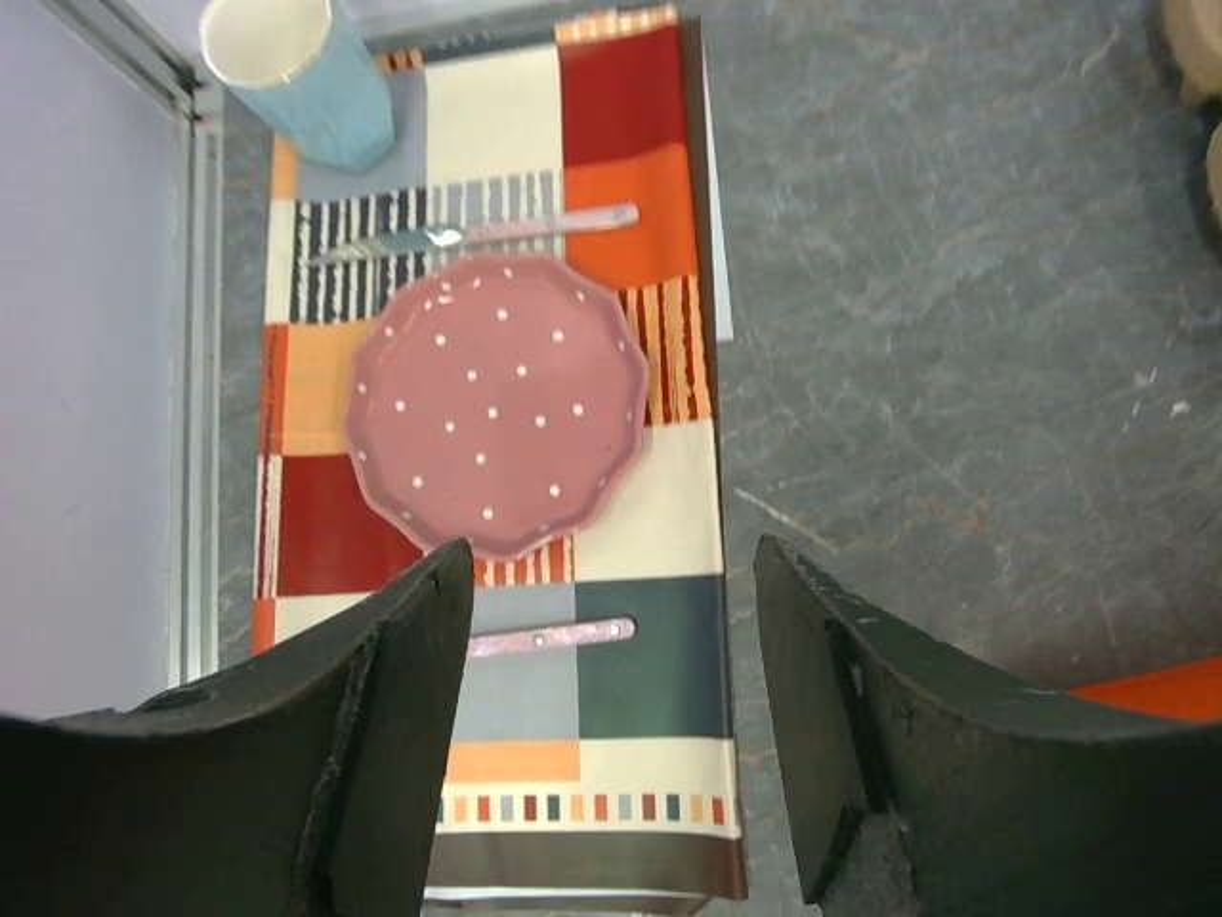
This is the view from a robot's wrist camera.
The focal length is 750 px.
The z-distance from the camera to the striped placemat is 17.9 in.
Width-wise, the pink dotted plate comes in at 7.5 in.
From where the picture was taken, the blue mug is about 16.7 in away.
The estimated depth of the pink dotted plate from the camera is 18.7 in.
